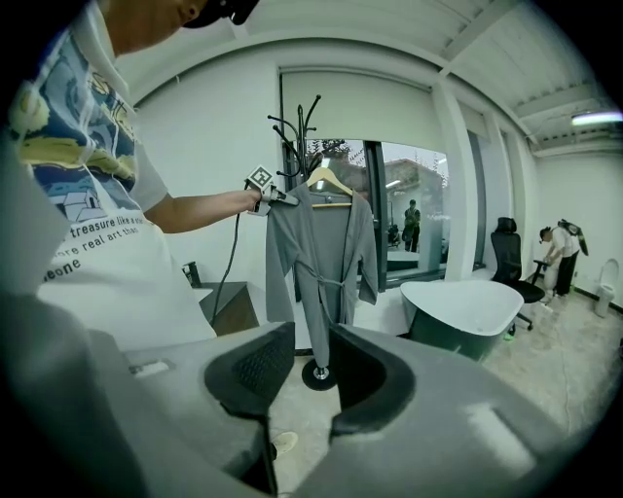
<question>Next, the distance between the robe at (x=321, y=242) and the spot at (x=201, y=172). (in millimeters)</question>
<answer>983</answer>
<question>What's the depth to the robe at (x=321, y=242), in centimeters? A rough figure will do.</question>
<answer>59</answer>
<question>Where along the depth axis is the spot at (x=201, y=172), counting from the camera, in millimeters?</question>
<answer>812</answer>
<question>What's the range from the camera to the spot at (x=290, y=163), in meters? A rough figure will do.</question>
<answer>1.03</answer>
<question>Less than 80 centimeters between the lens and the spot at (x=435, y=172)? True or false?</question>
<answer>false</answer>
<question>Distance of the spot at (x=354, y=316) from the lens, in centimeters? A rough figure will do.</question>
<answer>105</answer>
